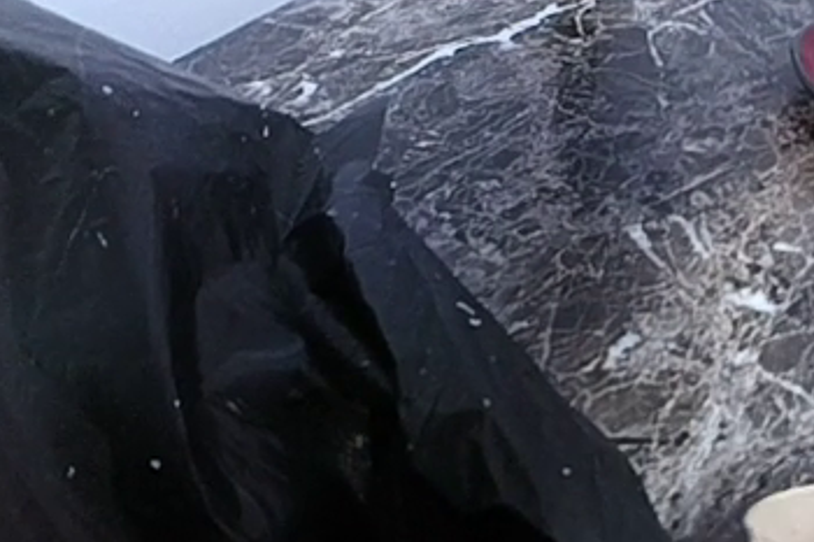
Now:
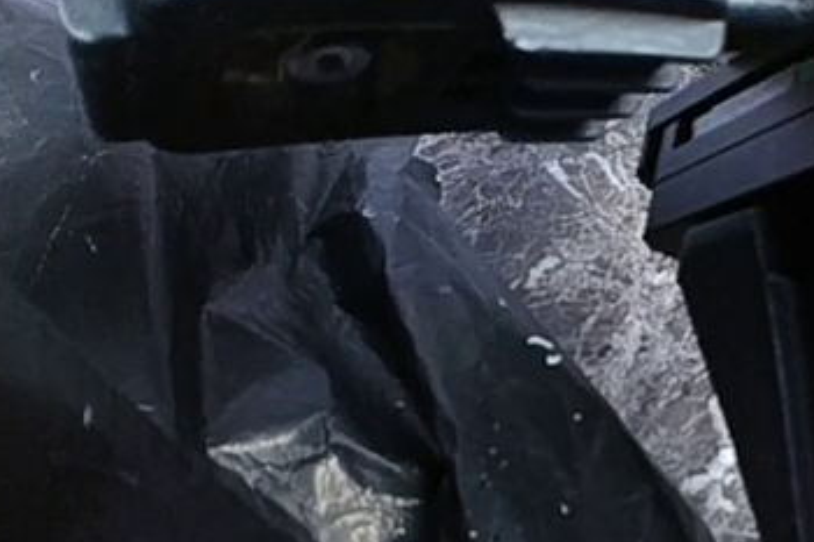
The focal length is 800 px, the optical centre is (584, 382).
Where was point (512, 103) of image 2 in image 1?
moved
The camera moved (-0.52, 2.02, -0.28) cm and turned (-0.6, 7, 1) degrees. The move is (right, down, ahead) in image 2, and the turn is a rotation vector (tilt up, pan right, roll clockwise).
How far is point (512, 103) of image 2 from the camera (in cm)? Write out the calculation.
In image 1: it moved, so can't triangulate
Depth by eye ≈ 6.6 cm
